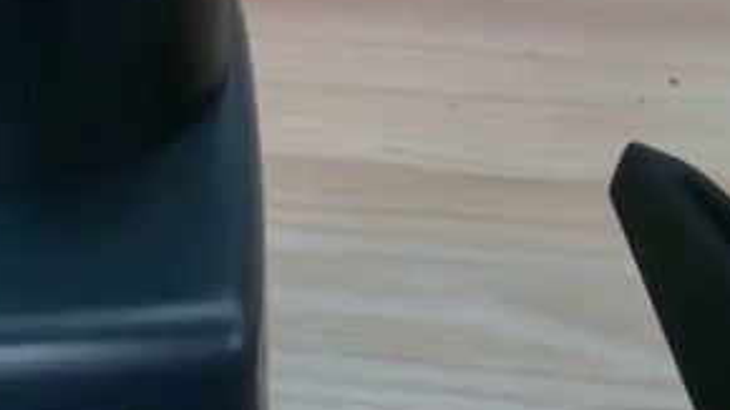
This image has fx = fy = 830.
| range the bottle at (28,265) to pixel (207,137) (centimeters) | 1.8 |
| depth to the bottle at (28,265) (centimeters) | 5.0 |
| distance from camera to pixel (195,164) (centimeters) | 6.0 |
| pixel (590,169) range from camera (centimeters) | 24.1 |
| depth to pixel (207,137) (centimeters) | 6.3 |
| pixel (685,242) depth value (centimeters) | 10.8 |
| point-to-point distance pixel (635,212)–pixel (685,242) (centimeters) | 1.3 |
| pixel (635,212) range from camera (centimeters) | 12.0 |
